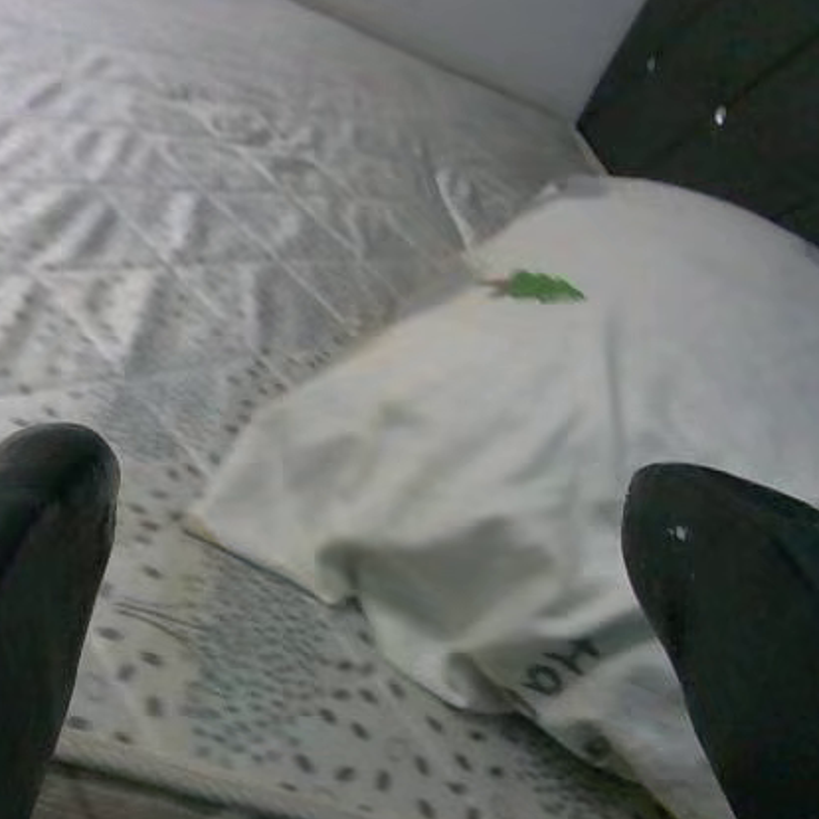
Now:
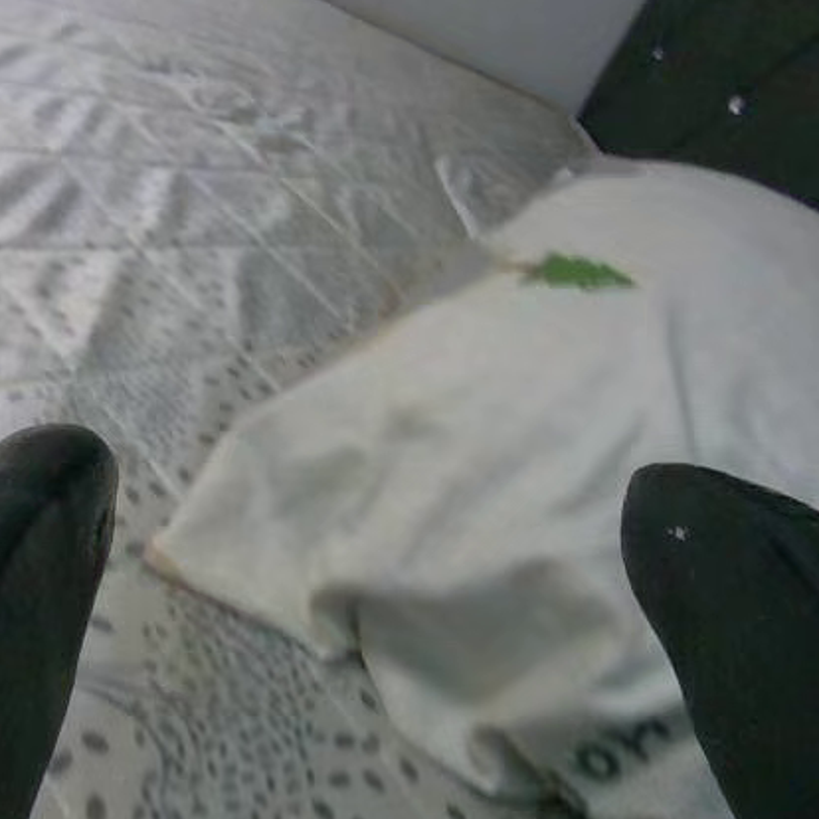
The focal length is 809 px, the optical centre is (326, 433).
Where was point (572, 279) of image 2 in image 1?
[533, 294]
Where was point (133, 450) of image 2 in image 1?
[171, 437]
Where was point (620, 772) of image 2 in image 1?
[561, 686]
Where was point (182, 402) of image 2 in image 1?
[211, 398]
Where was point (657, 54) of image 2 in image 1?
[651, 65]
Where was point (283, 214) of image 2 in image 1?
[294, 231]
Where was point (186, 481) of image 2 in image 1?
[216, 463]
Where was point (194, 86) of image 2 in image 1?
[213, 112]
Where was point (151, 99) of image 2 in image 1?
[175, 128]
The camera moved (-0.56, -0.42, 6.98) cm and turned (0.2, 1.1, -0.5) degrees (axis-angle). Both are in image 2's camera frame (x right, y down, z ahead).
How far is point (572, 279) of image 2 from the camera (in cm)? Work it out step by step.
Same point in image 1: (533, 294)
Lens distortion: small
Corrected for the turn = (533, 294) rotated by (-0.2, -1.1, 0.5) degrees = (518, 299)
Parallax in x = 518 - 572 = -54 px
Pixels from centre = 518 - 326 = 192 px
Depth = (focal length × move right - pixels from centre × move ahead) / parallax = (809 × (-0.56) - 192 × 6.98) / (-54) = (-453.04 - 1340.16) / (-54) = -1793.2 / (-54) = 33.2 cm
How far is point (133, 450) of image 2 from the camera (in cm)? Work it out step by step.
Same point in image 1: (171, 437)
Lens distortion: small
Corrected for the turn = (171, 437) rotated by (-0.2, -1.1, 0.5) degrees = (155, 438)
Parallax in x = 155 - 133 = 22 px
Pixels from centre = 155 - 326 = -171 px
Depth = (focal length × move right - pixels from centre × move ahead) / parallax = (809 × (-0.56) - (-171) × 6.98) / 22 = (-453.04 - (-1193.58)) / 22 = 740.54 / 22 = 33.7 cm
